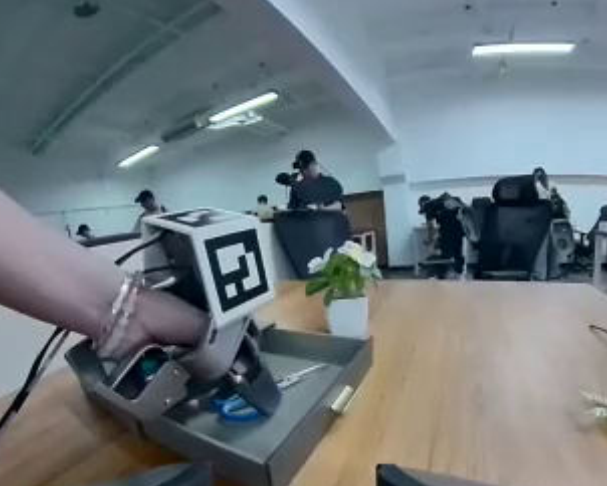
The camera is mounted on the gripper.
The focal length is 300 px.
Query: How far is the surface at [282, 268] from the surface at [236, 187] (mm)? Digits only.
Result: 4950
Query: How far is the surface at [419, 426] from the surface at [485, 187] (mm)? Digits only.
Result: 4965
Query: How far is the surface at [191, 308] from the surface at [165, 71] (mm)? Digits only.
Result: 4694
Query: the depth at the surface at [236, 187] (mm)? Digits only.
Result: 5847
Query: Quick one: depth of the surface at [165, 71] (mm)? Digits only.
Result: 3830
Query: Find the distance between the surface at [147, 382] and the camera. [mm] Digits only.
Result: 174
Query: Could you estimate how far the surface at [485, 187] is from the camera (mm)? Digits only.
Result: 4326
Query: Is the surface at [419, 426] or the surface at [282, 268] the nearer one?
Result: surface at [419, 426]
